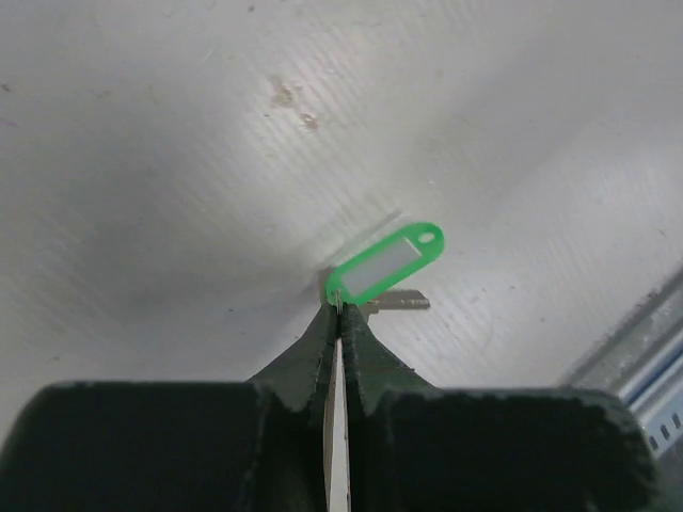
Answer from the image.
depth of pixel (x=605, y=18)
Roughly is fine. Say it as you would aloud.
=> Seven inches.
Which is at less depth: pixel (x=46, y=121) or pixel (x=649, y=112)?
=> Pixel (x=46, y=121).
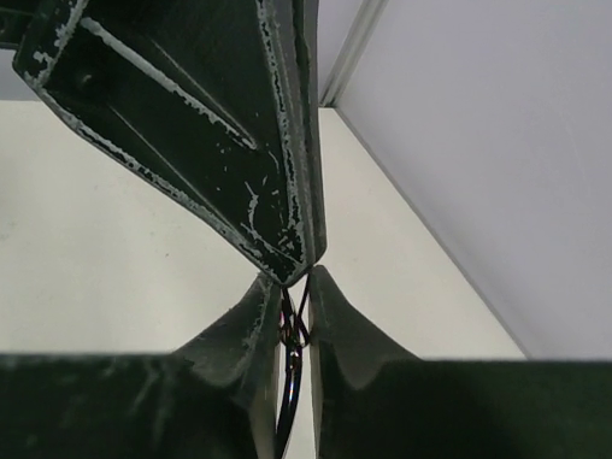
depth of pixel (x=388, y=66)
Roughly is fine. Say it as you would aloud.
=> Thirty-three inches.
Which is at less depth: pixel (x=359, y=96) or pixel (x=268, y=299)?
=> Pixel (x=268, y=299).
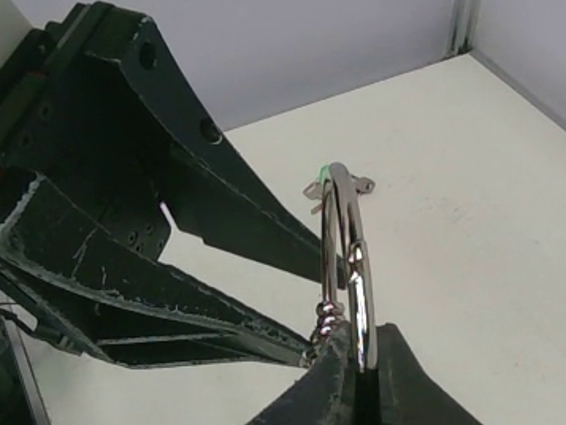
depth of pixel (x=91, y=336)
Roughly is fine. Say it as you would aloud.
=> Nine inches.
Which is at less depth: pixel (x=254, y=154) or pixel (x=61, y=172)?
=> Pixel (x=61, y=172).
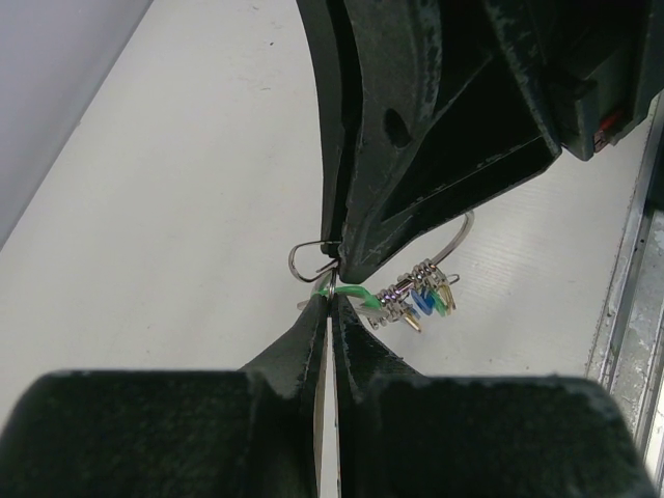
depth of pixel (x=474, y=334)
Roughly is fine. Say it as you would aloud.
=> Fourteen inches.
Which is at less depth: pixel (x=498, y=363) or pixel (x=113, y=51)?
=> Pixel (x=498, y=363).
